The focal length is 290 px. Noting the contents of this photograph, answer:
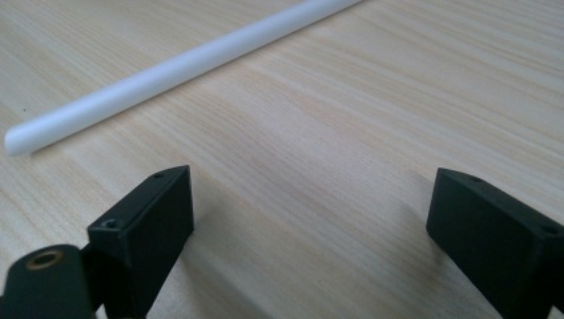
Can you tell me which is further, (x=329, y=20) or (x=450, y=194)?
(x=329, y=20)

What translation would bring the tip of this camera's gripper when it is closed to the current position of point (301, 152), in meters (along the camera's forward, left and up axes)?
(0.003, 0.001, 0.009)

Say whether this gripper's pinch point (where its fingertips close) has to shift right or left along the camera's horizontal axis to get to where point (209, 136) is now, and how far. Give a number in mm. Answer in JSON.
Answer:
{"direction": "left", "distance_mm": 38}

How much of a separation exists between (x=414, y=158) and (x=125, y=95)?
0.398ft

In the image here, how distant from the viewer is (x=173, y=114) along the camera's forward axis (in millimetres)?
124

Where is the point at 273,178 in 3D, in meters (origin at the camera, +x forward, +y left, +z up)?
(0.110, 0.003, -0.007)

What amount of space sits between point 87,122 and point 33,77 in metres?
0.045

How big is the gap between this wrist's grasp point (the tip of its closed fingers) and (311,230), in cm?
2.2

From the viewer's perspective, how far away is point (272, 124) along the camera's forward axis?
0.400ft

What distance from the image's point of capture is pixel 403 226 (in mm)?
101

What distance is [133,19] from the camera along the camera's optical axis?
0.155 meters

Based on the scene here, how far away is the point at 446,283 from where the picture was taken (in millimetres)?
92

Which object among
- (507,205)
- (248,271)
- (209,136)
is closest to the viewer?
(507,205)

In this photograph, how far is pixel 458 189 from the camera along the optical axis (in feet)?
0.245

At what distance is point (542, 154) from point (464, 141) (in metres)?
0.030

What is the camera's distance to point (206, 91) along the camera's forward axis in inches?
5.14

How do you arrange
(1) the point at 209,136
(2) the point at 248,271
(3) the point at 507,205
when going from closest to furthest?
(3) the point at 507,205 < (2) the point at 248,271 < (1) the point at 209,136

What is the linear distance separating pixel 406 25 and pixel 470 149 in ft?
0.253

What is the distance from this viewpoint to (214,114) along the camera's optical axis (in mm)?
124

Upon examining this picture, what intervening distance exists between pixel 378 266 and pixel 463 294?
0.027 metres

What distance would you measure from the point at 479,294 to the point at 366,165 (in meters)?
0.054

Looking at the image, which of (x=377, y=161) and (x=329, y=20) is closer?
(x=377, y=161)

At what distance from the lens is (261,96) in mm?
129

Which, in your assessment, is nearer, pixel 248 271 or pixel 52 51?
pixel 248 271

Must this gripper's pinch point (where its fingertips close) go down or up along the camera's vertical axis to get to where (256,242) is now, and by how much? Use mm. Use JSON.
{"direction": "down", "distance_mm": 22}

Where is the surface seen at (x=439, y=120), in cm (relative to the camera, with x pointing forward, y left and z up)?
(12.3, -6.8, 1.7)

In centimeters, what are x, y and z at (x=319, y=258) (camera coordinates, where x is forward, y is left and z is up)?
(9.6, -1.3, -3.3)
